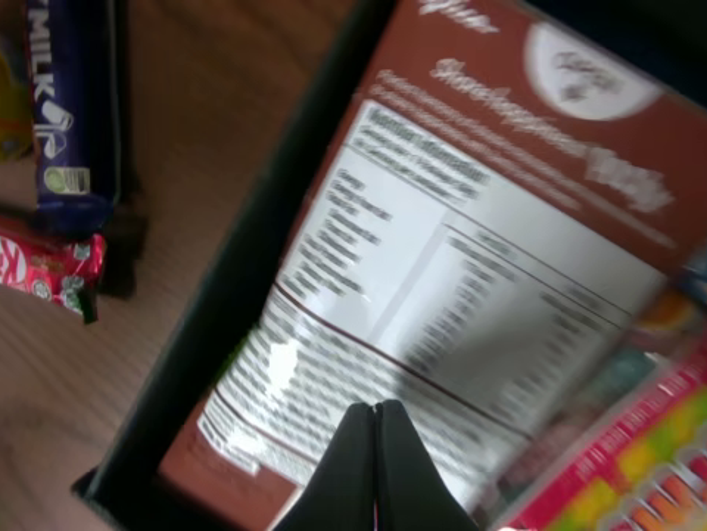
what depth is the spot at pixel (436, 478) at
I'd estimate 6.3 centimetres.
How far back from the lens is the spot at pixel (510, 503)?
13.8 centimetres.
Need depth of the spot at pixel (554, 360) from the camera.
Depth: 10.1 centimetres.
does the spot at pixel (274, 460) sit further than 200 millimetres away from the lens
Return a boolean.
false
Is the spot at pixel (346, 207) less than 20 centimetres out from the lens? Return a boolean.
true
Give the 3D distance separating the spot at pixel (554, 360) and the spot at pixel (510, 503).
Looks like 6.2 centimetres.
